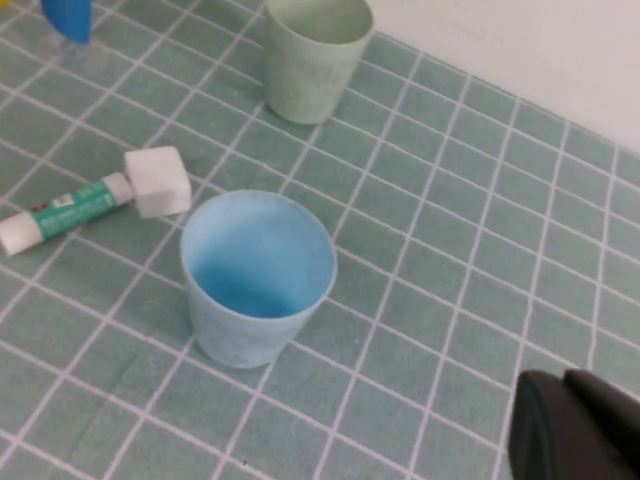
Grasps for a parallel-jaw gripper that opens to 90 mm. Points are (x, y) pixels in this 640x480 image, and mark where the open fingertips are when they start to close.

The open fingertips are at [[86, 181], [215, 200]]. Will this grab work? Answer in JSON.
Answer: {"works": false, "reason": "blocked"}

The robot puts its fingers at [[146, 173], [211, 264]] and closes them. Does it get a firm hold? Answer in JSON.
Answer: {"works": false, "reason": "finger_hits_object"}

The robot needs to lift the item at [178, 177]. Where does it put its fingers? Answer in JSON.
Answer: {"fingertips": [[111, 197], [197, 184]]}

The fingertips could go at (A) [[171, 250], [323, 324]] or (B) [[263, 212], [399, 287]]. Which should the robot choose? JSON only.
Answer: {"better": "A", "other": "finger_hits_object"}

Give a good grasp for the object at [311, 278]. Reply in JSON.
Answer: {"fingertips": [[170, 253], [331, 304]]}

